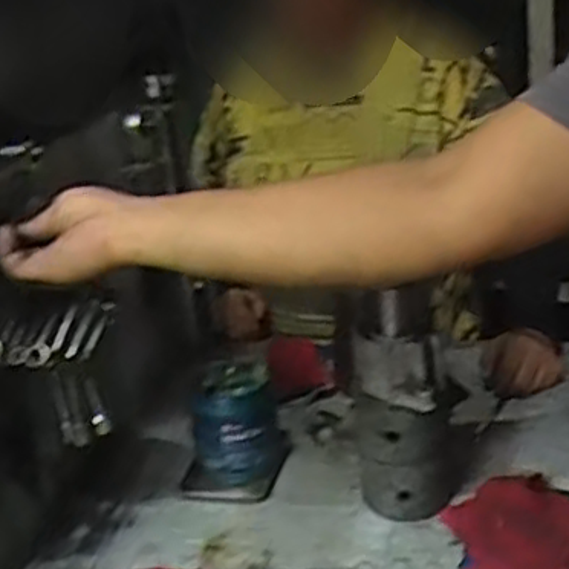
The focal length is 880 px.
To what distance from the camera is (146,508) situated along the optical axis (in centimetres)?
93.0

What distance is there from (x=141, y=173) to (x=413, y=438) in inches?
18.95

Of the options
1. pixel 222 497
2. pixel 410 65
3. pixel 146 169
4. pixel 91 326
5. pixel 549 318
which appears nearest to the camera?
pixel 91 326

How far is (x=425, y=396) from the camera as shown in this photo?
802 mm

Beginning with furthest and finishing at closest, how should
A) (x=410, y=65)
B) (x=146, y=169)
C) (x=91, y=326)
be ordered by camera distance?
(x=410, y=65) → (x=146, y=169) → (x=91, y=326)

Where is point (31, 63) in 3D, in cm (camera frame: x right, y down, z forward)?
(-58.4, -51.2, 207.0)

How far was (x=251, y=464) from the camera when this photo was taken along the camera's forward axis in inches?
37.65

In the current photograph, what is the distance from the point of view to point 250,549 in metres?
0.86

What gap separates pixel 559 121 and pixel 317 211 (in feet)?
0.63

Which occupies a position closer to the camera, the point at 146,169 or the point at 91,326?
the point at 91,326

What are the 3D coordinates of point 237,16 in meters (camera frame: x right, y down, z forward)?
(-0.095, -0.550, 1.808)

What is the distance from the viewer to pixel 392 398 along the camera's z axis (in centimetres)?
82.4

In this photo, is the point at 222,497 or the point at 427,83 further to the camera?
the point at 427,83

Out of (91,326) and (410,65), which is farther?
(410,65)

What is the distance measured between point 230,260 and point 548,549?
393mm

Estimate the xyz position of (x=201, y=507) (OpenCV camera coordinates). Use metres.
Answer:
(-0.087, 0.232, 0.927)

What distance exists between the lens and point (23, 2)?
199.3 cm

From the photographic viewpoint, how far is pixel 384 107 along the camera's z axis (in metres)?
1.21

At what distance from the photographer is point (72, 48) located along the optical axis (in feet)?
6.64

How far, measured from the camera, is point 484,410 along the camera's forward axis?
1.07 meters

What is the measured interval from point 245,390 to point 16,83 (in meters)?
1.39

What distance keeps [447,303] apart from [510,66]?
2.635ft

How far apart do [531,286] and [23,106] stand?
1250 mm
